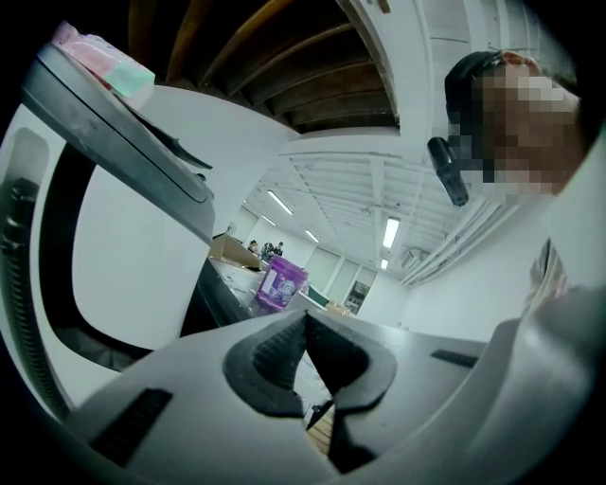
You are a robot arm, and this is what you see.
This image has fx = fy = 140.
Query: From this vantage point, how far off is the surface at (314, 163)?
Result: 88.1 inches
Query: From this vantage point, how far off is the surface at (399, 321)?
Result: 140.3 inches
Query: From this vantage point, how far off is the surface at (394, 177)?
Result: 64.8 inches
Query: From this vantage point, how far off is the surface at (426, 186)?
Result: 55.7 inches
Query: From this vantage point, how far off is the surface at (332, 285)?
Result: 189.4 inches
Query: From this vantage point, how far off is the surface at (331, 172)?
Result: 88.7 inches
